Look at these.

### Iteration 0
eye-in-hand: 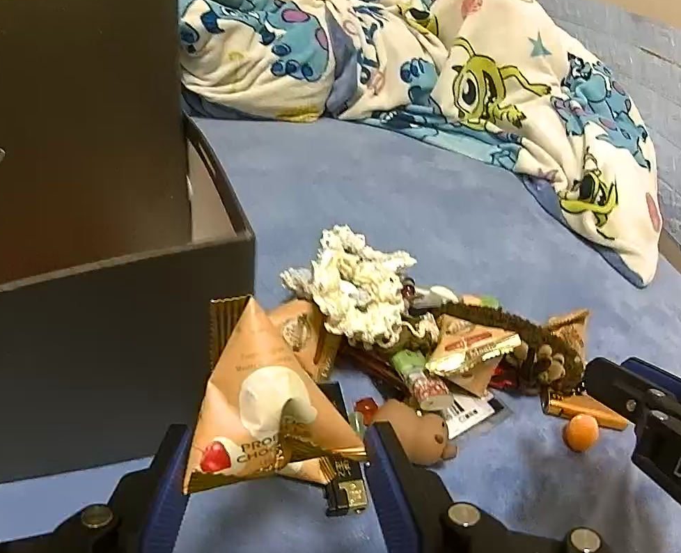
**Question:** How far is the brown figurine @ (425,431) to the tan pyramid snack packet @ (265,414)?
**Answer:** Around 13.0 cm.

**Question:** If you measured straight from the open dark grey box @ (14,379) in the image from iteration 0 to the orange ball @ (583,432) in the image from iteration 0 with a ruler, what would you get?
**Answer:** Around 31.0 cm.

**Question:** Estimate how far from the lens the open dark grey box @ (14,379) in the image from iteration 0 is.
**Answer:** Around 12.7 cm.


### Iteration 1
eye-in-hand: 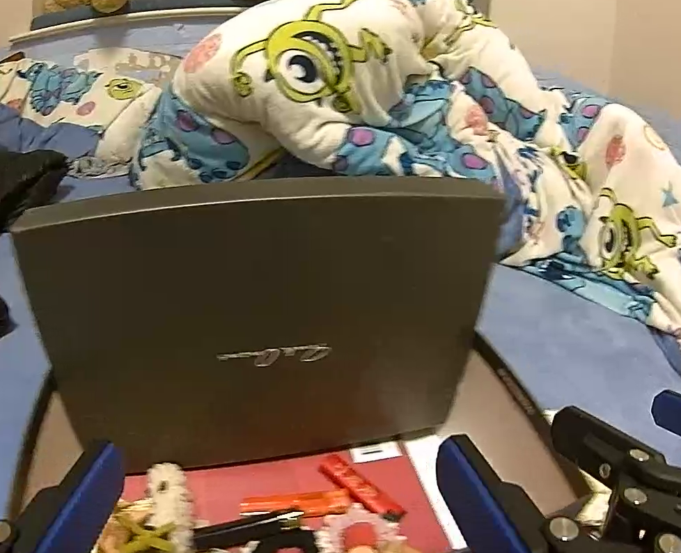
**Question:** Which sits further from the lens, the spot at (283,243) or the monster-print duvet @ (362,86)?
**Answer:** The monster-print duvet @ (362,86).

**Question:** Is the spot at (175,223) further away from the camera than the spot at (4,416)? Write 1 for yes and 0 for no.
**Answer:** 0

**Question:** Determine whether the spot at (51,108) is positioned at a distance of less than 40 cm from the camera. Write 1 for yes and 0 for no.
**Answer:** 0

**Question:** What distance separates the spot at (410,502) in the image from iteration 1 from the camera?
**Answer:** Around 30.3 cm.

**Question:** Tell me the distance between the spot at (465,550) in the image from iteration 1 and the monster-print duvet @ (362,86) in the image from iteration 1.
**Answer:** Around 59.1 cm.

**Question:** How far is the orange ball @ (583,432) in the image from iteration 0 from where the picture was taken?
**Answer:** Around 23.1 cm.

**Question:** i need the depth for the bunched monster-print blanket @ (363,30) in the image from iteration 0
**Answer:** Around 63.9 cm.

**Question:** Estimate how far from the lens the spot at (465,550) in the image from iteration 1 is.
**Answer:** Around 15.7 cm.

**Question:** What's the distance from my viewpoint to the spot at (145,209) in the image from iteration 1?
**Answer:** Around 20.5 cm.

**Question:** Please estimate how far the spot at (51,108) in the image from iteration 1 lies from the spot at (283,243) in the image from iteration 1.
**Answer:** Around 120.7 cm.

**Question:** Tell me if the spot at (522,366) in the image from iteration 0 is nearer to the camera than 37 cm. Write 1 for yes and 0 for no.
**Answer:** 1

